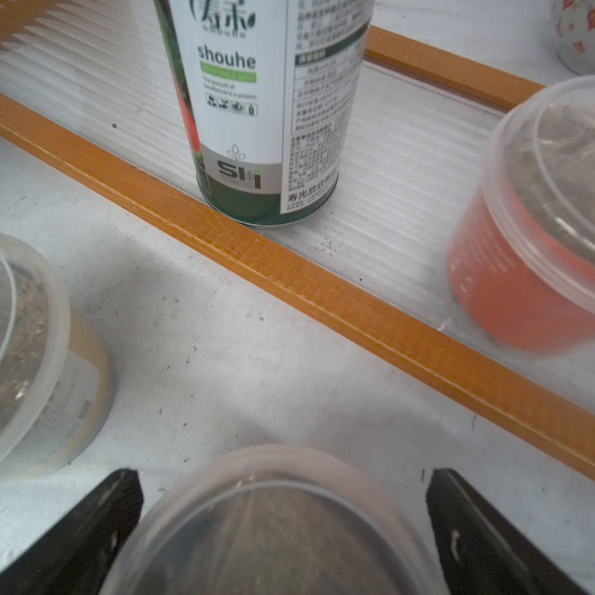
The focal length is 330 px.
Prompt: wrist cam says up or down from the tool axis for the can at (265, 63)?
a) up
b) down
Response: a) up

Prompt: If we only count the gripper's forward direction, how far is the can at (265, 63) from the fingertips?
a) 2 cm
b) 6 cm
c) 3 cm
d) 10 cm
Response: b) 6 cm

